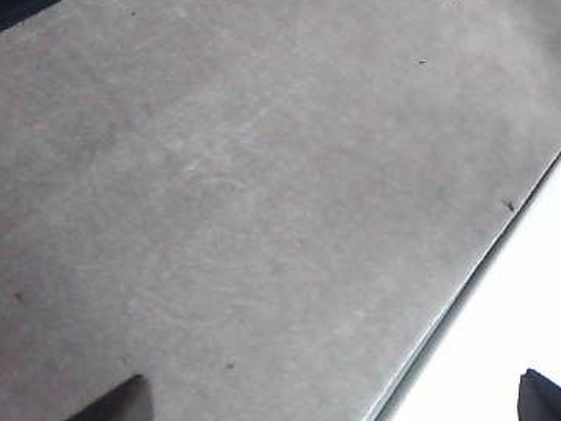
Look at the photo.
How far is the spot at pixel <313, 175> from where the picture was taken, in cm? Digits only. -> 38.4
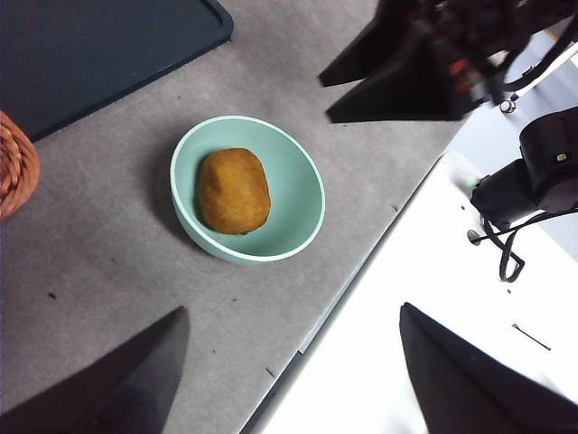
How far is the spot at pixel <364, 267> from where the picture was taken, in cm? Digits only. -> 39.5
